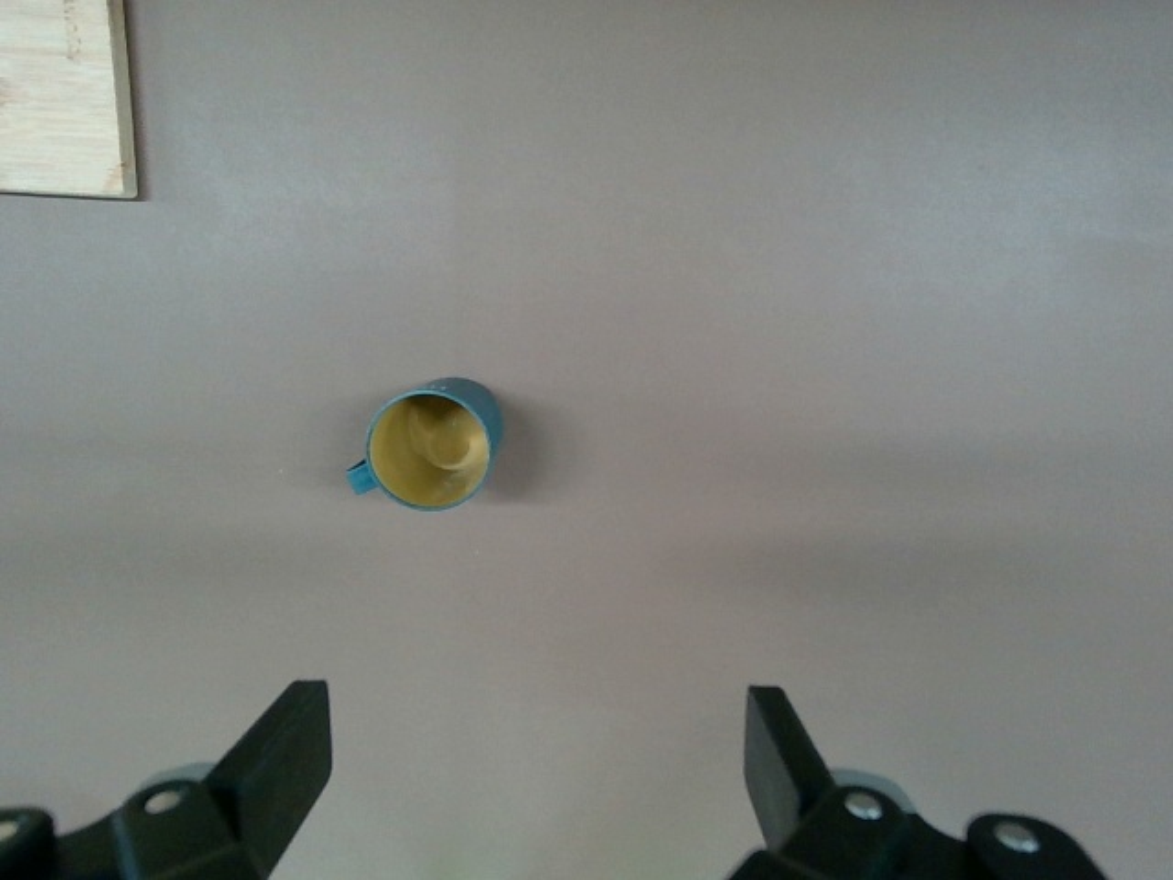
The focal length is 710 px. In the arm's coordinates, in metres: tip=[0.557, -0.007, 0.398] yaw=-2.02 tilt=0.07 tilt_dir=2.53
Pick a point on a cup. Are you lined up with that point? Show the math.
Cup: pixel (433, 439)
Where the gripper would land: (578, 424)
Error right in the image ≈ -0.114 m
Error up in the image ≈ -0.010 m
Image right, in the arm's axes = (cos(yaw), sin(yaw)) = (cos(-2.02), sin(-2.02)) = (-0.434, -0.901)
Image up, in the arm's axes = (-sin(yaw), cos(yaw)) = (0.901, -0.434)
Move = error right × image right + error up × image up = -0.114 × (-0.434, -0.901) + (-0.010) × (0.901, -0.434) = (0.040, 0.107) m
New position = tip + move = (0.557, -0.007) + (0.040, 0.107) = (0.597, 0.100) m
Length of the move = √(0.040² + 0.107²) = 0.114 m
Lined up (within 0.02 m)? 0.114 ≥ 0.02, so no
